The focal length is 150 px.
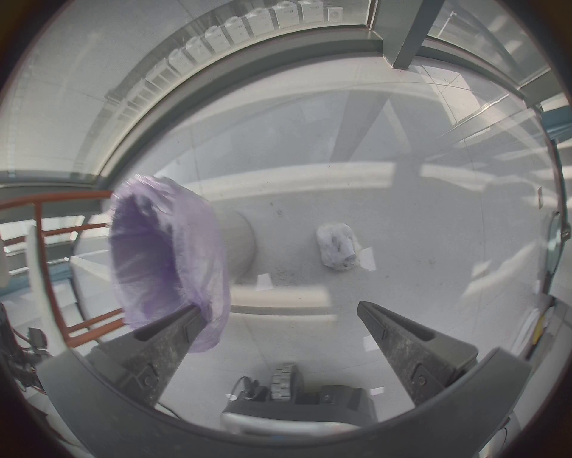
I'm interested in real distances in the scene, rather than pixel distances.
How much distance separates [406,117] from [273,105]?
35.1 cm

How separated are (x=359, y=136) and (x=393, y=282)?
36.6 cm

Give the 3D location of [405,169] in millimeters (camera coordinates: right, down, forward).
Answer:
(287, -147, 295)

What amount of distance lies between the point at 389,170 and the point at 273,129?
29.4 centimetres

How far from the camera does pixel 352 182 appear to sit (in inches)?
12.68

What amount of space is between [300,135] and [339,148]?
0.096 metres

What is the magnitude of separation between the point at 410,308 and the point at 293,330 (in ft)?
1.098

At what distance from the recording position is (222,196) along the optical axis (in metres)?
0.377

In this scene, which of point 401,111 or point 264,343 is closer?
point 401,111

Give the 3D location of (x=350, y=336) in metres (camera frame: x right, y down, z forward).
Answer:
(0.181, 0.295, 0.359)

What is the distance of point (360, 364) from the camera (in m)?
0.363

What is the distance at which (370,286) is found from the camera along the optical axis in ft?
1.107

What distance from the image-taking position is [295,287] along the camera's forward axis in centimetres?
37.0

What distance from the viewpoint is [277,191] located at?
0.353 m

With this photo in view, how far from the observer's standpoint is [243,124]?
0.348 meters

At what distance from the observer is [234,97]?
1.122ft

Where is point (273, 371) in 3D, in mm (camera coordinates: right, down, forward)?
(-42, 490, 419)

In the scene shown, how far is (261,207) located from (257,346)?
0.428 m

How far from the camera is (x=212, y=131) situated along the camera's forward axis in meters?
0.363

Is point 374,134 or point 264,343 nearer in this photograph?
point 374,134
